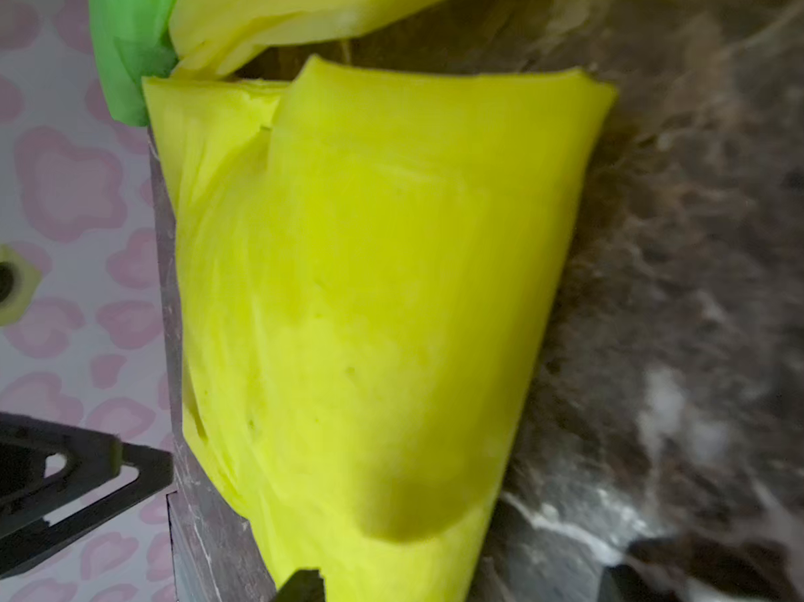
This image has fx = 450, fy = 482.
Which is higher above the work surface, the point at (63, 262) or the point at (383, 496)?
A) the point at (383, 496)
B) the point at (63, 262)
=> B
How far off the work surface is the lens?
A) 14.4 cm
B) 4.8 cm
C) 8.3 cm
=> C
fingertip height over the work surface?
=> 2.7 cm
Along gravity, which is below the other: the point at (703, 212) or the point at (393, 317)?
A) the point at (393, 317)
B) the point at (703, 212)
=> B
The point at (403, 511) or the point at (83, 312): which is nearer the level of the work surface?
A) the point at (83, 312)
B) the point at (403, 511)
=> B
